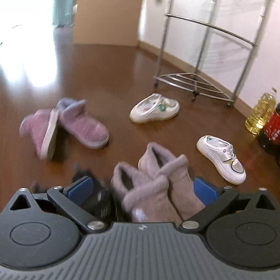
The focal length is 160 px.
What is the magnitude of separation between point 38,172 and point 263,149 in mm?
1059

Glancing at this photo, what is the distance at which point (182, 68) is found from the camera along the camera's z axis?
1.18m

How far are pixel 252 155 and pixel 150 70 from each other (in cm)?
91.4

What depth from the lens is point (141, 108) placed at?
2.270 feet

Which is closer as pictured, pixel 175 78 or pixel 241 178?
pixel 241 178

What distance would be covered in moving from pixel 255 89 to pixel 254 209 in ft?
3.18

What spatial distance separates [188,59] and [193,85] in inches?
9.79

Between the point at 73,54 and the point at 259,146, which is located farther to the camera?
the point at 73,54

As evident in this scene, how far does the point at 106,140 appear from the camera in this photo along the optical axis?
1.907ft

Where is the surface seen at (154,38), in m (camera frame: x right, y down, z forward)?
(0.131, -0.983, 1.316)

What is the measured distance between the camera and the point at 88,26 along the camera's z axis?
53.26 inches

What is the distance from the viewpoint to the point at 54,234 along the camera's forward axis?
0.162 feet

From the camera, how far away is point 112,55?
1.28 m

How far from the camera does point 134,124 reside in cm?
69.2

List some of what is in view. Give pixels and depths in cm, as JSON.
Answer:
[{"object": "purple boots", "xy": [68, 127], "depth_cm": 56.7}, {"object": "metal corner rack", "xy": [198, 84], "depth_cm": 101.7}]

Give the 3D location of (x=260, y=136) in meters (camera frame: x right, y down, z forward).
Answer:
(0.659, -0.020, 0.703)

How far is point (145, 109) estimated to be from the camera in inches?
26.81

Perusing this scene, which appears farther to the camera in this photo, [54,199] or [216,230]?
[54,199]
